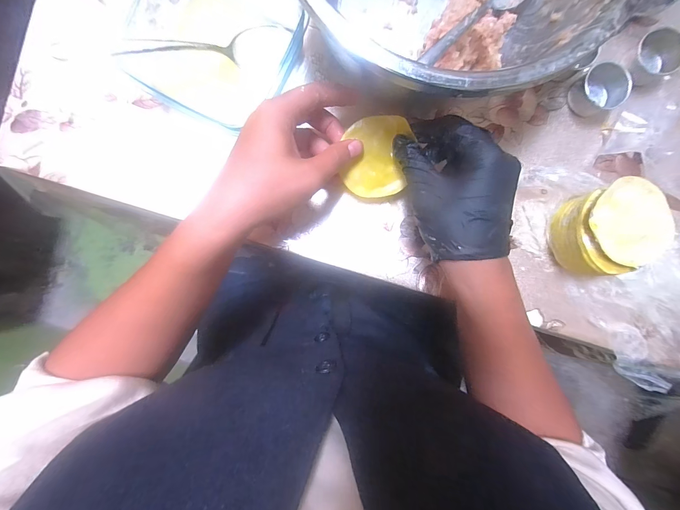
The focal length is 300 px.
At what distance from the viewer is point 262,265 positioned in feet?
1.439

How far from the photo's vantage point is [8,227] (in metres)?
0.806

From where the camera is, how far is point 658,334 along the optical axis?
0.991ft

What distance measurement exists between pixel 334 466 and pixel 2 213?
1092 millimetres

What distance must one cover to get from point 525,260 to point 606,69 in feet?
0.638

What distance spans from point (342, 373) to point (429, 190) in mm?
149

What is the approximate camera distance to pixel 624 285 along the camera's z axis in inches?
11.61

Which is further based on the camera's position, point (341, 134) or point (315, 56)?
point (315, 56)

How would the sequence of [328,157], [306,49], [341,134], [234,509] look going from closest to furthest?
[234,509]
[328,157]
[341,134]
[306,49]

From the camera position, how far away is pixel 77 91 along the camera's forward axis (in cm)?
28.4

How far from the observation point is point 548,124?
29.7 centimetres

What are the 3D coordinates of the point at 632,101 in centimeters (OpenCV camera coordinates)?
(29.6, -15.5, 30.0)

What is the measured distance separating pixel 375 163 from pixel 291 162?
88 mm

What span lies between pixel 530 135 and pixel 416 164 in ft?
0.500

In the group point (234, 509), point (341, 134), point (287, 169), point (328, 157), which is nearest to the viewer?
point (234, 509)

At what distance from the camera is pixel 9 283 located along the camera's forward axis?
85.8 cm

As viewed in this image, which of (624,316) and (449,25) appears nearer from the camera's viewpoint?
(449,25)

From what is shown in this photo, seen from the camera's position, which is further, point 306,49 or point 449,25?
point 306,49

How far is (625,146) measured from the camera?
28.8 cm

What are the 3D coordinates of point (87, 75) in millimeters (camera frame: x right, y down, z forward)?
(-238, -170, 279)

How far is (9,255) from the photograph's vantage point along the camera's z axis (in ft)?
2.741

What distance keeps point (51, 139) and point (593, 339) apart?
572mm

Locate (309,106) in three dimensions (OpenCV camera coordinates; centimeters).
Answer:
(-2.4, -11.5, 22.9)
